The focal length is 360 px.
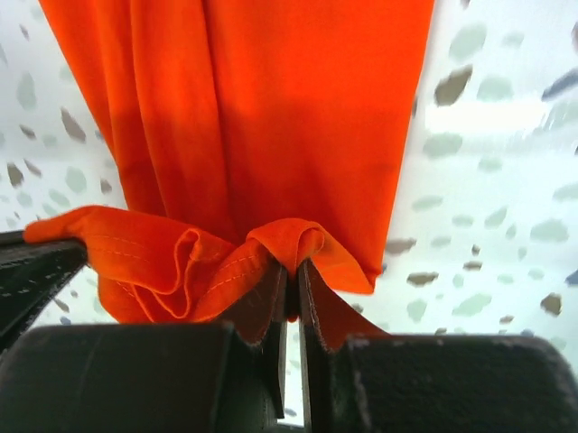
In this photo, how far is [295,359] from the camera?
30.7 centimetres

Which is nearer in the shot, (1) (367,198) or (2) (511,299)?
(1) (367,198)

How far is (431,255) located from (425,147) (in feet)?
0.236

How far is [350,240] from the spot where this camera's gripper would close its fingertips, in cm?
6.9

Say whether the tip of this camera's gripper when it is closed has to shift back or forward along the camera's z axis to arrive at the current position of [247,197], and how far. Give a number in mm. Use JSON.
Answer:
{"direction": "forward", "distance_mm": 57}

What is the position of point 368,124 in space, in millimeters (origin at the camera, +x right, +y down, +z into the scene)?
(36, -49, 176)

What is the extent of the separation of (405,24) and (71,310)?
0.357 metres

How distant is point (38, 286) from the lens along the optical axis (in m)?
0.143

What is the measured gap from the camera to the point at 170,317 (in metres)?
0.158

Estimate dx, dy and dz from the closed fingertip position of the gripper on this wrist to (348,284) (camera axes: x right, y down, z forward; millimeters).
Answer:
(34, 22, 77)

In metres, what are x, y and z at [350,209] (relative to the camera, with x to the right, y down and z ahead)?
(0.031, -0.007, 0.199)

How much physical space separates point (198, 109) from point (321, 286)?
120 mm

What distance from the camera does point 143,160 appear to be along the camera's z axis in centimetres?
20.2

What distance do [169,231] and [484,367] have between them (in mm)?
136

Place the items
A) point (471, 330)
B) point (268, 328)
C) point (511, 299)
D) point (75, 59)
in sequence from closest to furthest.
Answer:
1. point (471, 330)
2. point (268, 328)
3. point (75, 59)
4. point (511, 299)

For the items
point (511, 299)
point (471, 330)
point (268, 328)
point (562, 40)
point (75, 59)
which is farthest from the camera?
point (511, 299)

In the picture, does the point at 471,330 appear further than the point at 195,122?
No

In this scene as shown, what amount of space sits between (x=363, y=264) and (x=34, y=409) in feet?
0.653

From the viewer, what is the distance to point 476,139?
0.176m

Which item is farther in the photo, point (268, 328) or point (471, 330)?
point (268, 328)

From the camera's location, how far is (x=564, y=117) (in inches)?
6.41

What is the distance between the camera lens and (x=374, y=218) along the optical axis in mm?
201

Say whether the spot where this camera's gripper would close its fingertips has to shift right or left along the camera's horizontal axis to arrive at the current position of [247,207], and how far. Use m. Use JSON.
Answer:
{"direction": "left", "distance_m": 0.027}

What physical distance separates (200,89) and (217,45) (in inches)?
0.87

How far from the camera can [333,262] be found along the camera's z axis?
0.651 ft

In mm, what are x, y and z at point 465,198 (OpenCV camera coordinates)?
(93, -13, 195)

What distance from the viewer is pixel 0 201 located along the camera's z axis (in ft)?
0.875
